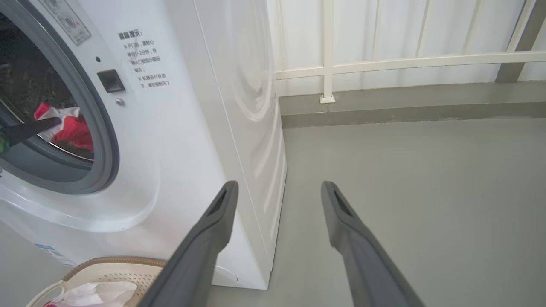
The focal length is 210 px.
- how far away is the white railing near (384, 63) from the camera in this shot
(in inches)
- 37.9 inches
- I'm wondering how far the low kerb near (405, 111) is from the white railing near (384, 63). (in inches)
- 9.8 inches
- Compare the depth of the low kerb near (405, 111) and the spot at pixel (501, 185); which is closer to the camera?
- the spot at pixel (501, 185)
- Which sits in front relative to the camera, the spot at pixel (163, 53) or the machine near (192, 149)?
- the spot at pixel (163, 53)
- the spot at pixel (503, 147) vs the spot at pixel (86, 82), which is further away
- the spot at pixel (503, 147)
